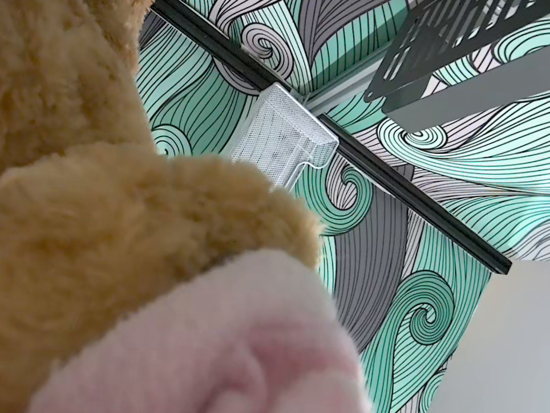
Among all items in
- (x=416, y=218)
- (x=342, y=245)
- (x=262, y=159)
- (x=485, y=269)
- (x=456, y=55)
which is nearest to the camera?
(x=456, y=55)

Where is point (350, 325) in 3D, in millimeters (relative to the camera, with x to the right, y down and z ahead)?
(142, 230, 833)

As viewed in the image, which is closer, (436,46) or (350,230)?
(436,46)

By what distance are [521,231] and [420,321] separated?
0.793ft

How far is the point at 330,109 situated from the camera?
0.780 meters

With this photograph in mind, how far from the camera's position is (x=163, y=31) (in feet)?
2.277

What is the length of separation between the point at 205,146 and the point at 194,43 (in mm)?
180

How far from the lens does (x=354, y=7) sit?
55.0cm

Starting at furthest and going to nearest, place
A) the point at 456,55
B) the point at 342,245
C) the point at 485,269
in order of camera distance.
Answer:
the point at 485,269
the point at 342,245
the point at 456,55

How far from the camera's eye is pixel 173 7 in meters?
0.689

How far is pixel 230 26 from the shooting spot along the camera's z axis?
69.4 centimetres

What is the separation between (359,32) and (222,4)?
234 millimetres

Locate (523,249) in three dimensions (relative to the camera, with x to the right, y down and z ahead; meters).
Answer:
(0.459, 0.080, 0.868)

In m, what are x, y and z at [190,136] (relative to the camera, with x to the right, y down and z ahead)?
(-0.163, -0.122, 0.712)

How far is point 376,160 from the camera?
83.7cm

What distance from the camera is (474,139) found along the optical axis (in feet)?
2.205

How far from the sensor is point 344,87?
0.646 m

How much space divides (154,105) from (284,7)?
26.6cm

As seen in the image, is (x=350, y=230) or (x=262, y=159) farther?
(x=350, y=230)

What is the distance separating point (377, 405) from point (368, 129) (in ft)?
1.721

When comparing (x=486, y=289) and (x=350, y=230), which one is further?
(x=486, y=289)

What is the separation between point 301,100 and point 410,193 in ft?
0.949

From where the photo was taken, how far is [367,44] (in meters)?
0.596
